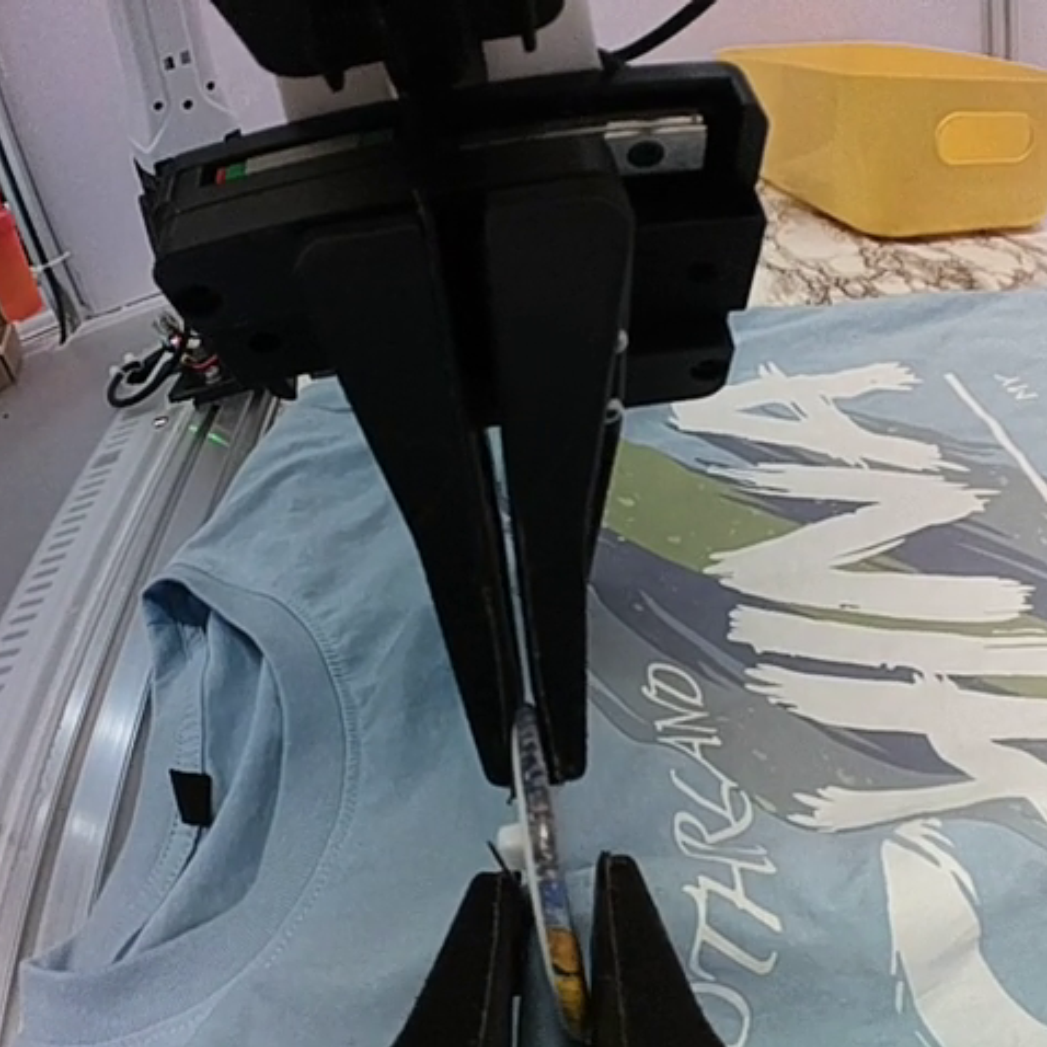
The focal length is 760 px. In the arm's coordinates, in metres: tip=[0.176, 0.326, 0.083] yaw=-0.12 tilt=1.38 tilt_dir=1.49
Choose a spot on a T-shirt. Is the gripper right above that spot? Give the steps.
T-shirt: pixel (918, 612)
Going straight down, the gripper lands at: (536, 903)
Offset right in the image: about 0.109 m
Offset up in the image: about 0.106 m
Image right, in the arm's axes = (cos(yaw), sin(yaw)) = (cos(-0.12), sin(-0.12)) = (0.993, -0.120)
Image up, in the arm's axes = (-sin(yaw), cos(yaw)) = (0.120, 0.993)
Move = offset right * image right + offset up * image up = 0.109 * (0.993, -0.120) + 0.106 * (0.120, 0.993) = (0.121, 0.092) m
Target = tip + move = (0.176, 0.326) + (0.121, 0.092) = (0.297, 0.418) m
Length of the move = sqrt(0.121^2 + 0.092^2) = 0.152 m
Lined up (within 0.02 m)? 0.152 >= 0.02, so no
